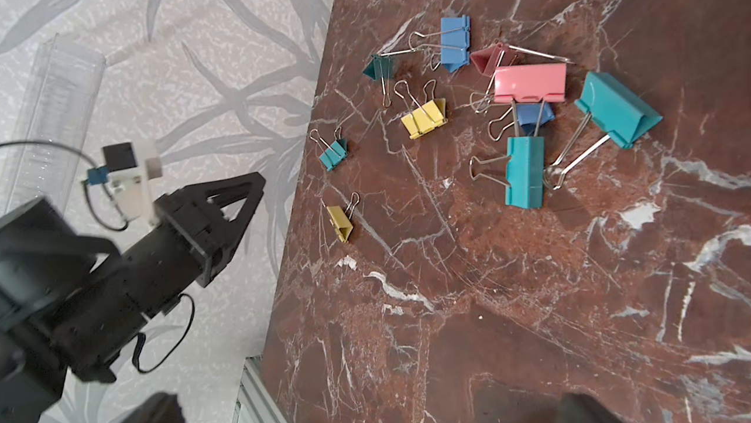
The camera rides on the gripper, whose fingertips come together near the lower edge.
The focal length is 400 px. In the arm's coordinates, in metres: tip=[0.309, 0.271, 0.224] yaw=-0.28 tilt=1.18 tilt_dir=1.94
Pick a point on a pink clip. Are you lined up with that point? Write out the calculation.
Pink clip: at (534, 82)
Where the gripper would land if lowered straight down: (709, 378)
Gap right in the picture: about -0.054 m
Gap up in the picture: about 0.191 m
Picture right, in the arm's axes = (cos(yaw), sin(yaw)) = (cos(-0.28), sin(-0.28)) = (0.961, -0.276)
Picture up, in the arm's axes = (-sin(yaw), cos(yaw)) = (0.276, 0.961)
Move = gap right * picture right + gap up * picture up = -0.054 * (0.961, -0.276) + 0.191 * (0.276, 0.961) = (0.001, 0.198) m
Target = tip + move = (0.309, 0.271) + (0.001, 0.198) = (0.310, 0.469) m
Length of the move = sqrt(0.001^2 + 0.198^2) = 0.198 m
Lined up (within 0.02 m)? 0.198 >= 0.02, so no
